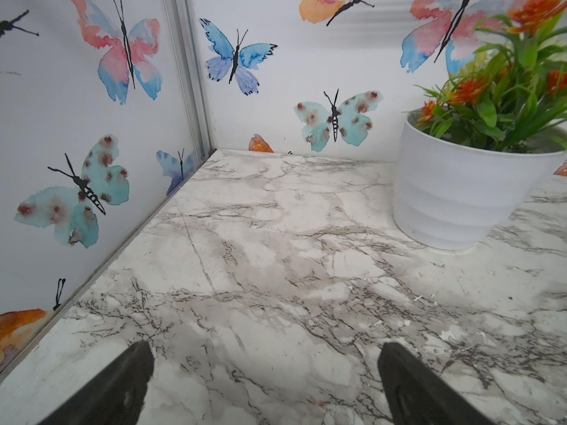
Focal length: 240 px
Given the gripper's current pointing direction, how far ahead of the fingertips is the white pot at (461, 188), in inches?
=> 5.4 inches
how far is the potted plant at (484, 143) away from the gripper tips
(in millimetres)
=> 237 millimetres
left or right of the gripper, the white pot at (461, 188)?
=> right
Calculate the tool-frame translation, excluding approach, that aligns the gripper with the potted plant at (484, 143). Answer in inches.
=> 7.3 inches right and 2.0 inches up
